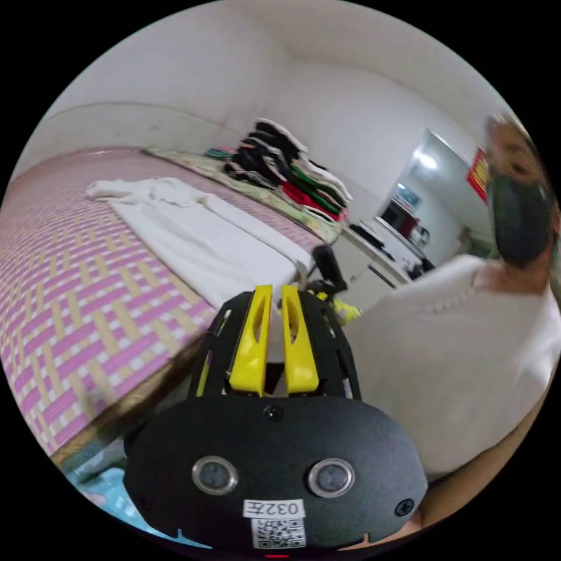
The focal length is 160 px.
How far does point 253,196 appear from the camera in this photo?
746 mm

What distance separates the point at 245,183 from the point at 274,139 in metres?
0.325

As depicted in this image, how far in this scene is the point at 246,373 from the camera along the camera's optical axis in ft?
0.210

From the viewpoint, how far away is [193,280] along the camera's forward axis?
0.704 ft

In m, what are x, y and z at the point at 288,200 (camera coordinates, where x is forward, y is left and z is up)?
(0.757, -0.029, 0.429)

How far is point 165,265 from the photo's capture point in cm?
21.2

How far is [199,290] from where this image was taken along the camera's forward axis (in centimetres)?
20.9

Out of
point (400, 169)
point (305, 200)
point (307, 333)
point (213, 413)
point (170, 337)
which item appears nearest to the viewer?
point (213, 413)

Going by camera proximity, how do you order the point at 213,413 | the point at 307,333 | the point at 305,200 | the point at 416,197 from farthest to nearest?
the point at 416,197
the point at 305,200
the point at 307,333
the point at 213,413

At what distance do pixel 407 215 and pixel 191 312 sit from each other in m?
3.702

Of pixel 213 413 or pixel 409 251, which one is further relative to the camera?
pixel 409 251

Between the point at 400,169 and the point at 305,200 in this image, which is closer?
the point at 305,200

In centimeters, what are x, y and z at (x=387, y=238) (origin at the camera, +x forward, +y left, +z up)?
(147.7, -109.8, 50.9)

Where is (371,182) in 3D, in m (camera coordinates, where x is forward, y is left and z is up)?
(1.386, -0.951, 1.105)

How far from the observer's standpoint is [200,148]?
4.781 ft

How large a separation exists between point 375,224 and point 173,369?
1900 mm

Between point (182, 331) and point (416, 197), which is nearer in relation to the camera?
point (182, 331)

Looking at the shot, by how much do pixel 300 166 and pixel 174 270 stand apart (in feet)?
2.629

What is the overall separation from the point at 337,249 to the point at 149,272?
1467 mm

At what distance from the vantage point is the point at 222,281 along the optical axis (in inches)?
9.54

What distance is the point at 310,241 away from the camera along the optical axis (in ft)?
1.949

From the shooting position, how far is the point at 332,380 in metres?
0.061

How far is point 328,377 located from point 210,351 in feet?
0.186
